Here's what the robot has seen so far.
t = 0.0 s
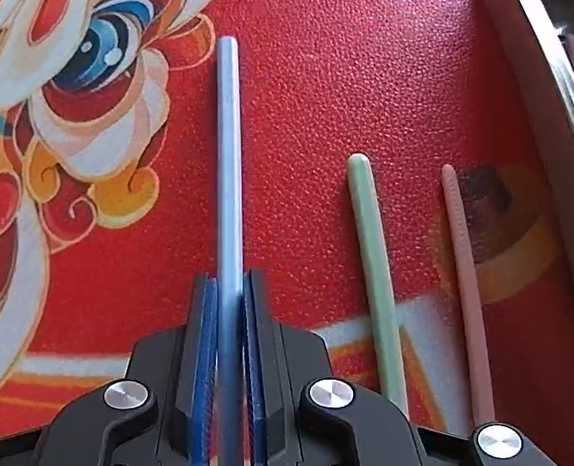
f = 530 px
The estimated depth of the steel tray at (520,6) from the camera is 5.4 in.
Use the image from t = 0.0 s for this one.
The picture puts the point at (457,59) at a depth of 7.0 in.
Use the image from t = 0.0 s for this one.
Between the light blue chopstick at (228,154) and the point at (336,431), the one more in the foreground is the point at (336,431).
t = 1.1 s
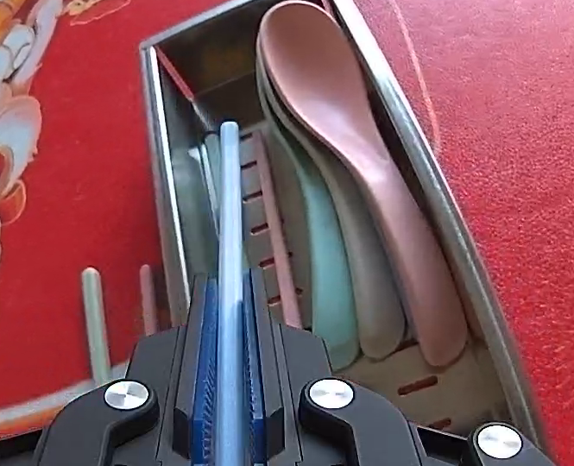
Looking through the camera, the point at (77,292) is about 9.2 in away.
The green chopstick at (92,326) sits 8.5 in from the camera.
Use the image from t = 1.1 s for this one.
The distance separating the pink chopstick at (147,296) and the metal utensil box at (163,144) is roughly 2.5 in.
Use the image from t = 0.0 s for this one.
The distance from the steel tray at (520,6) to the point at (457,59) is 1.7 in.
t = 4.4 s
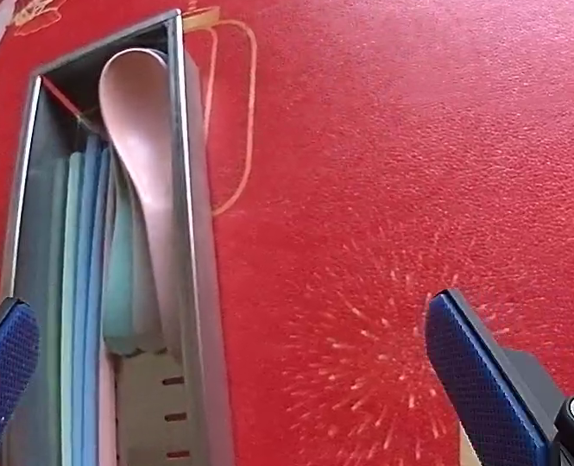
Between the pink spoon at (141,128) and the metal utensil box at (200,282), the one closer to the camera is the metal utensil box.
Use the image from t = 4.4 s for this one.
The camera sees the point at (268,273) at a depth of 8.8 in.
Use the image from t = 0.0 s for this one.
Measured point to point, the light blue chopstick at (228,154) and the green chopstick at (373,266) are 2.2 in apart.
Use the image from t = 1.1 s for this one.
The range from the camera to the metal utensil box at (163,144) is 7.9 in.
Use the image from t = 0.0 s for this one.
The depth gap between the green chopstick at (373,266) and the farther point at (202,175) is 0.9 in.
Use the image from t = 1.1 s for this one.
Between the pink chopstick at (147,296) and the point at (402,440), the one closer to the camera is the point at (402,440).
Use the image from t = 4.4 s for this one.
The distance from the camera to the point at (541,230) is 7.7 in.
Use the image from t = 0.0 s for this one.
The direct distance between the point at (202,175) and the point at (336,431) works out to 4.5 in.
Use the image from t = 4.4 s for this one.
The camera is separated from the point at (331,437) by 7.5 in.
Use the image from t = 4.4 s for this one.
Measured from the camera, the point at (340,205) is 8.9 in away.
